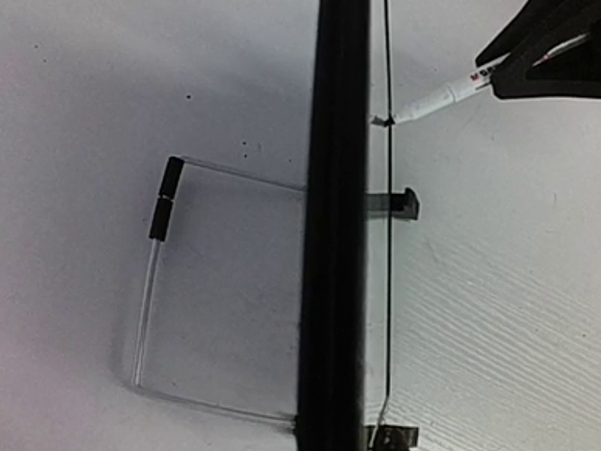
[request] dist the surface at (137, 258) to the surface at (414, 180)? Answer in a sentence.
[reply] The vector from the surface at (137, 258) to the surface at (414, 180) has a length of 205 mm.
[request] The surface at (268, 411) vs the surface at (414, 180): is the first one nearer the camera? Return a boolean.
[reply] True
[request] what depth is the surface at (417, 372) at
Answer in a sentence.
[reply] From the lens, the surface at (417, 372) is about 331 mm away.
[request] between the surface at (137, 258) and the surface at (563, 113) which is further from camera
Answer in a sentence.
[reply] As for the surface at (137, 258) and the surface at (563, 113), the farther away is the surface at (563, 113).
